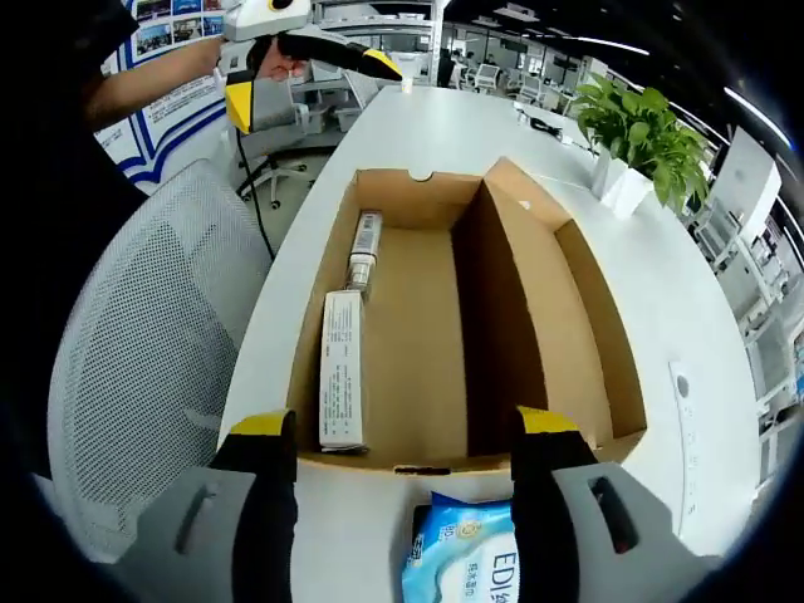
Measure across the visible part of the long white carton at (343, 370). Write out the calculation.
True size ~ 2.8 cm
Endpoints: (320, 371), (361, 370)
Apparent size = sqrt((361 - 320)**2 + (371 - 370)**2) = 41 px
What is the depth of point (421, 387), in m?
0.23
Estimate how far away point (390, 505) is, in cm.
16.6
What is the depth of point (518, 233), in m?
0.24
